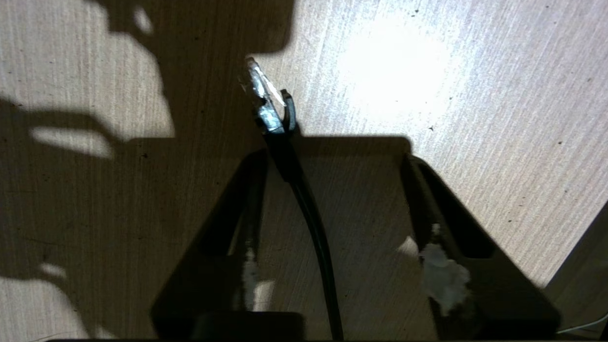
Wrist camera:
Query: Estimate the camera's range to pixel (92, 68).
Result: 11.4 centimeters
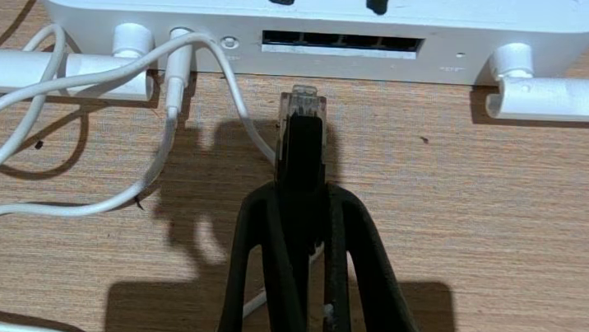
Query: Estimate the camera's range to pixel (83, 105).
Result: 20.3 centimeters
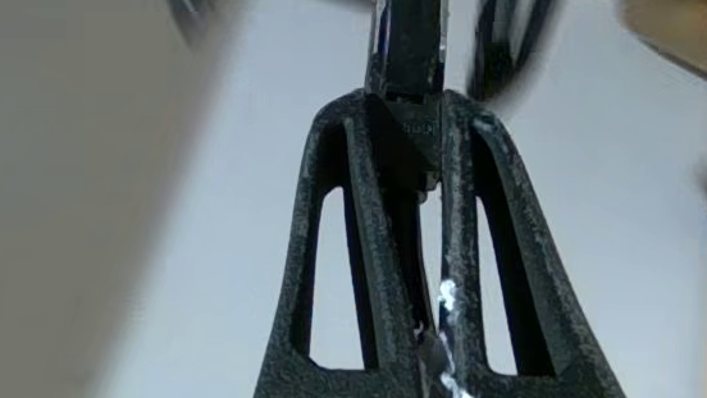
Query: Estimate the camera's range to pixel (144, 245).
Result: 46.5 centimeters
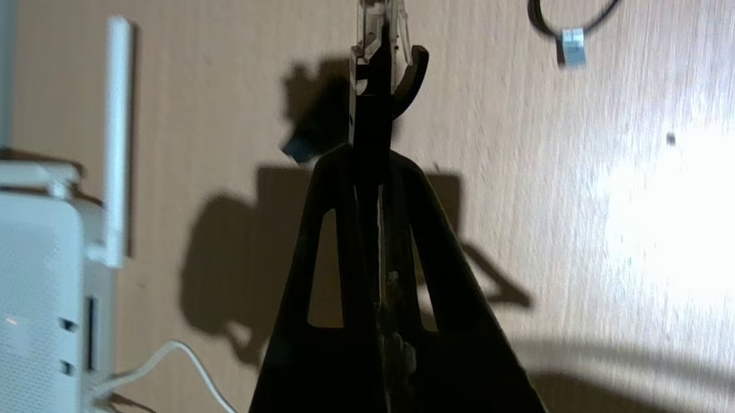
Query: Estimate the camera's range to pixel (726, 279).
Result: 28.2 centimeters
